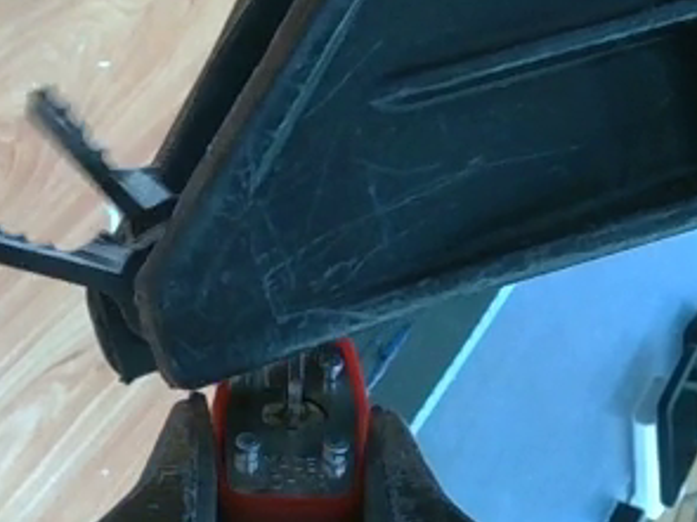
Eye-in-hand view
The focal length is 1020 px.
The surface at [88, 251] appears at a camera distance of 12 cm.
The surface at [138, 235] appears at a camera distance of 12 cm.
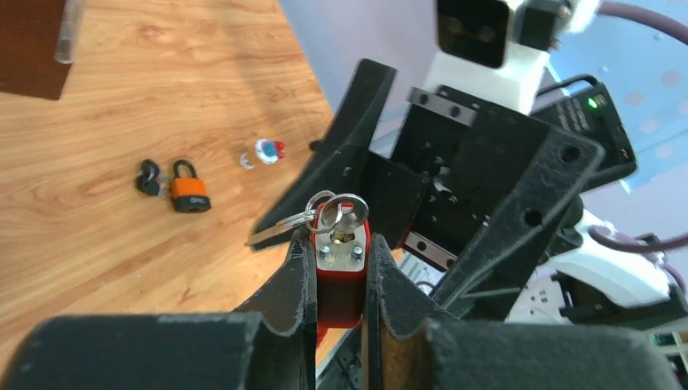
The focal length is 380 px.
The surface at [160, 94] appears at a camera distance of 53 cm.
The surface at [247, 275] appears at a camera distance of 54 cm.
